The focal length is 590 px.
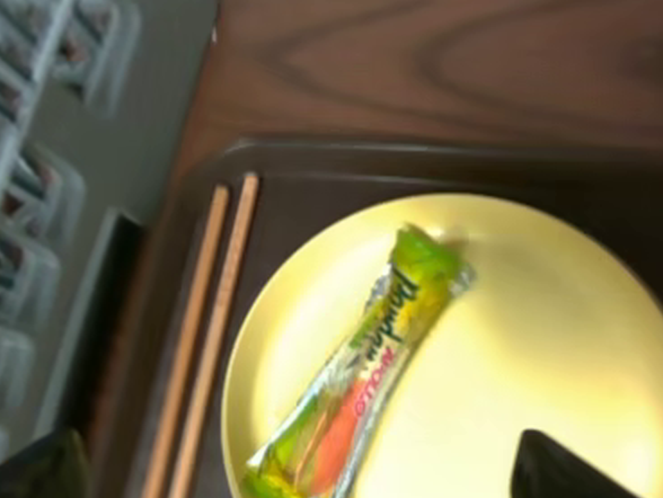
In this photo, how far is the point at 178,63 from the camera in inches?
13.27

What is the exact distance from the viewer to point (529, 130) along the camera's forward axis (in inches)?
11.41

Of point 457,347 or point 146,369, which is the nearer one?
point 457,347

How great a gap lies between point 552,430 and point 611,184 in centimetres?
11.2

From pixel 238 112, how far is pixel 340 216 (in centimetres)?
9.6

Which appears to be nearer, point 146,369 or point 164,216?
point 146,369

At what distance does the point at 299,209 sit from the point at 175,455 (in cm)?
13.6

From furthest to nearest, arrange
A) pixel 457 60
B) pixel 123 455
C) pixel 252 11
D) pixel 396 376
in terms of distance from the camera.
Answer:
pixel 252 11 > pixel 457 60 > pixel 123 455 > pixel 396 376

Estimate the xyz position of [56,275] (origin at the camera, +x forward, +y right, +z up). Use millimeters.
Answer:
(264, -129, -13)

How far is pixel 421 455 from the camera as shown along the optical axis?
24.7 cm

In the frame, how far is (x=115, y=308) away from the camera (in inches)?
11.87

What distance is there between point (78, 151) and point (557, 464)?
0.833ft

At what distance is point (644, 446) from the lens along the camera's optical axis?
0.751ft

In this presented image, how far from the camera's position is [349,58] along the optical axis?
13.06 inches

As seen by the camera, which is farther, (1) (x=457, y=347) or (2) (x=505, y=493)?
(1) (x=457, y=347)

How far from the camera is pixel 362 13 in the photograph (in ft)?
1.113

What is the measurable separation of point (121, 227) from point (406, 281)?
152mm

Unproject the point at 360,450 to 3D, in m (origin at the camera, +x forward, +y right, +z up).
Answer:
(0.248, 0.012, -0.086)

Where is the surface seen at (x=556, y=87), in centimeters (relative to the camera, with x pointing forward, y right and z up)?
(29.5, 10.9, 7.9)

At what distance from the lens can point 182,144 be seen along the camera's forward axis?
33.8cm

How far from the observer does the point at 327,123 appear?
1.047 ft

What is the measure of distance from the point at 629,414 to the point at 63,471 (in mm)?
220

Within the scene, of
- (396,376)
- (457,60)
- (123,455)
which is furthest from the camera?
(457,60)
